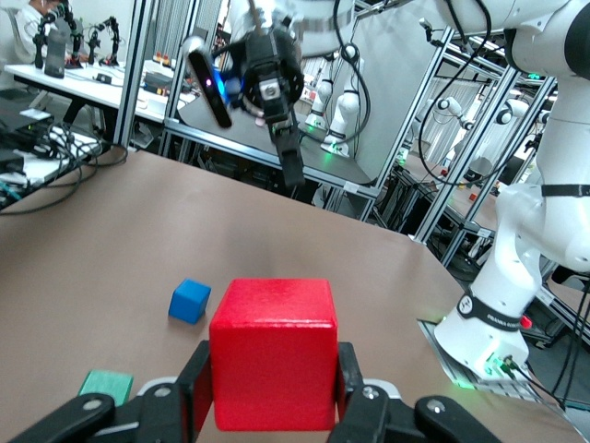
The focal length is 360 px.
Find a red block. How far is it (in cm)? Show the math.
Pixel: (273, 329)
Edges: (211, 354), (336, 354)
Size in pixels = 336 − 211 = 125 px
Actual size ≈ 4.9 cm
Distance = focal length × actual size / size in pixels = 360 × 4.9 / 125 = 14.1 cm
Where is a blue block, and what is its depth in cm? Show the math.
Pixel: (191, 295)
Edges: (182, 319), (196, 282)
Size in pixels = √((196 − 182)² + (319 − 282)²) = 40 px
Actual size ≈ 6.5 cm
Distance = focal length × actual size / size in pixels = 360 × 6.5 / 40 = 58.5 cm
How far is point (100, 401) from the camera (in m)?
0.108
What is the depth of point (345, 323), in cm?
76.6
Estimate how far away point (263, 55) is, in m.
0.445
